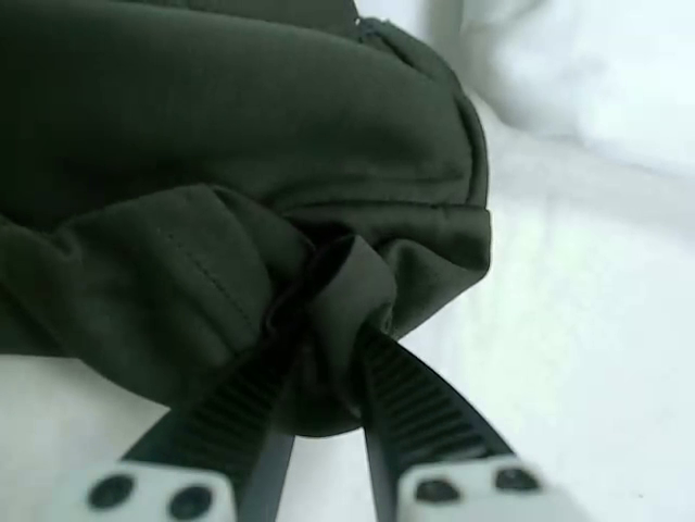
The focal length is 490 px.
- Any idea how far the surface at column 632, row 25 is from the surface at column 390, row 404? (in inches) No need to be exact. Leave out the unit.
= 4
- What's the as-the-crow-flies distance from the surface at column 565, row 288 to the surface at column 232, row 380? (in inches) No need to be exact. Leave out the unit.
= 4
- Give an estimate of the distance between the surface at column 459, row 446 and the surface at column 465, row 374. (in inches) No need to be exact. Leave out the unit.
= 2
- Is the surface at column 459, row 446 set back farther from the camera than the surface at column 337, row 185? Yes or no?
= no
